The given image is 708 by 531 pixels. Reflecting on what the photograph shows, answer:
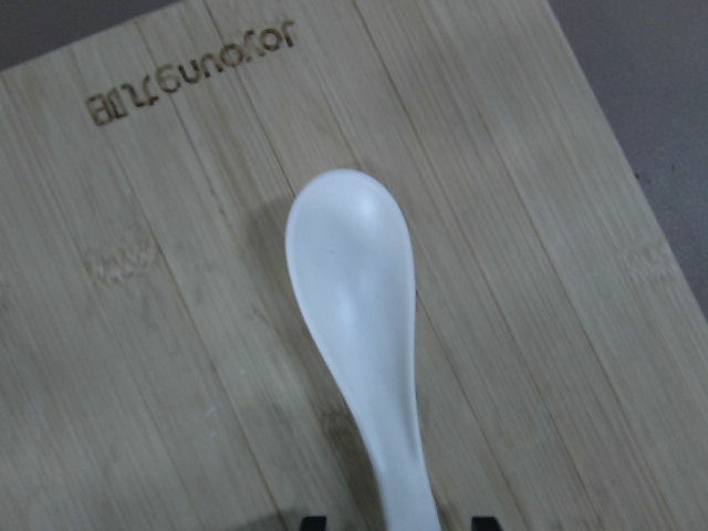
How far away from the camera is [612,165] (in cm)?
17.6

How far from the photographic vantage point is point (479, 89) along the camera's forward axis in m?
0.175

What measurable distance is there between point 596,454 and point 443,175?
0.341 ft

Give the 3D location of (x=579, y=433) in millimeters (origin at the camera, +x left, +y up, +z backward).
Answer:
(-73, -55, -166)

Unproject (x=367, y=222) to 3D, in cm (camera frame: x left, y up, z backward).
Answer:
(-0.4, 1.2, -14.9)

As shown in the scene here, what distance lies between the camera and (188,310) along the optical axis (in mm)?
162

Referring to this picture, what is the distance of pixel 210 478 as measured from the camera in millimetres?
158

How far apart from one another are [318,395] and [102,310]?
0.073 meters

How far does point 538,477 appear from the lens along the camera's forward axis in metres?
0.163

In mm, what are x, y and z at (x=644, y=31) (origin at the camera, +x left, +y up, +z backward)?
(-110, 88, -194)

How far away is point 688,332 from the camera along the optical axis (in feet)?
0.564

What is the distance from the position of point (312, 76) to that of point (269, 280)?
6.9 centimetres

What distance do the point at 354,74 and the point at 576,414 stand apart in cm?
13.4

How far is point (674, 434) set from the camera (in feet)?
0.553

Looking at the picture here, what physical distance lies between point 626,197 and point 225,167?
0.136 metres

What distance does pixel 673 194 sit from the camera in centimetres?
19.0

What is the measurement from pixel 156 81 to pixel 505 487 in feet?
0.566

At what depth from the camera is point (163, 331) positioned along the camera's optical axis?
0.529 ft
